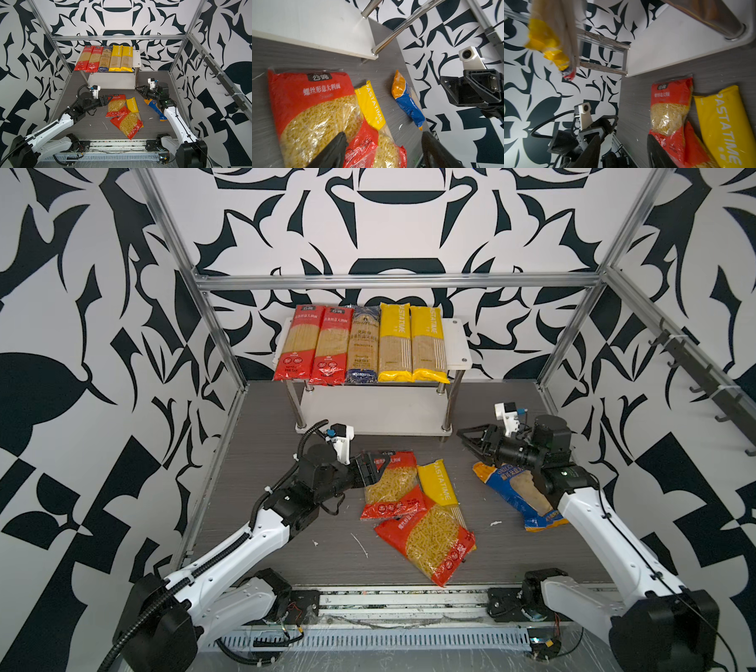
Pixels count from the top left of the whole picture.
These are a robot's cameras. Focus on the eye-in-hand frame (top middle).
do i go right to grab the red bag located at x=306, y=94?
no
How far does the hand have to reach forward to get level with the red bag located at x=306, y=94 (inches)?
It's 4.3 inches.
